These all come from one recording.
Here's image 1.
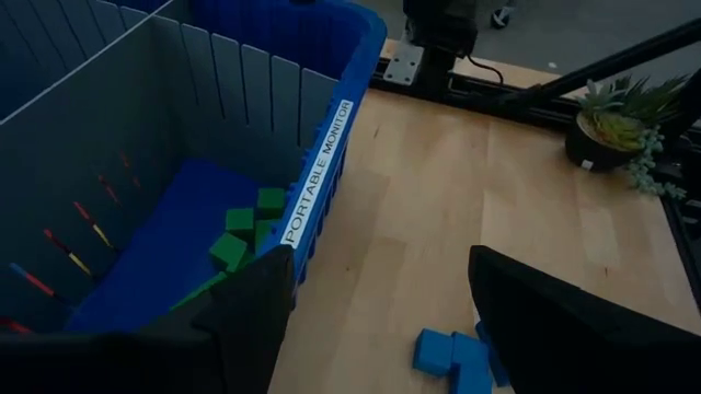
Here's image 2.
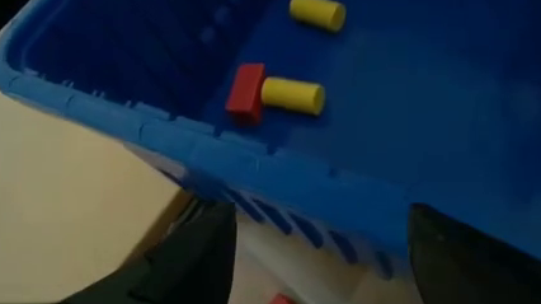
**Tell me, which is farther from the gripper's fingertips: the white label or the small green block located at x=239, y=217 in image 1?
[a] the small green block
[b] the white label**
a

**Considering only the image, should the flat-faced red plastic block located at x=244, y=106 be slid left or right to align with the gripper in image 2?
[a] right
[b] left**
a

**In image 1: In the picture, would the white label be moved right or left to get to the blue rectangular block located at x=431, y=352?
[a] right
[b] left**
a

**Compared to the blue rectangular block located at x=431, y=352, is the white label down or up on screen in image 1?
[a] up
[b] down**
a

